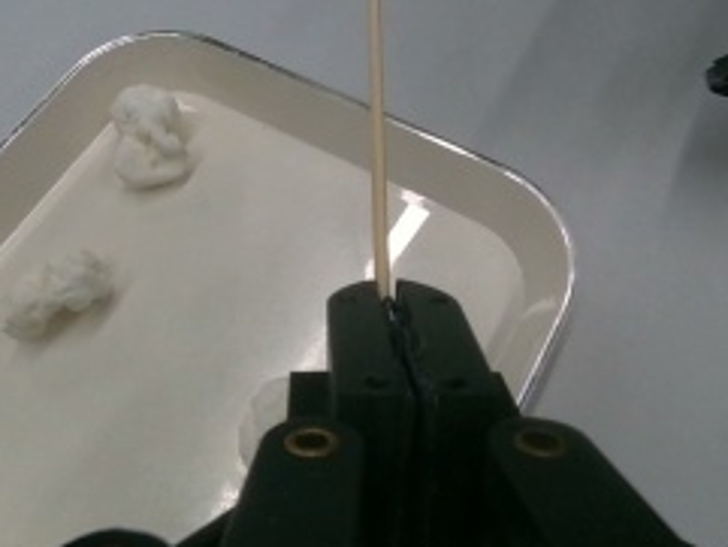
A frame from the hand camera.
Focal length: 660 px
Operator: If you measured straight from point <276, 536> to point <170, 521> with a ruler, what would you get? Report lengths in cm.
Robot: 10.4 centimetres
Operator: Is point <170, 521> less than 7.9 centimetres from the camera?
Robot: no
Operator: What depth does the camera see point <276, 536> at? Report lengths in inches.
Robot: 2.2 inches
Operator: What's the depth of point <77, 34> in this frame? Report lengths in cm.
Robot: 21.6 centimetres
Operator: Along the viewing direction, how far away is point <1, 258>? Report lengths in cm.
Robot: 17.6 centimetres
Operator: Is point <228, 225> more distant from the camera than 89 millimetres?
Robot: yes
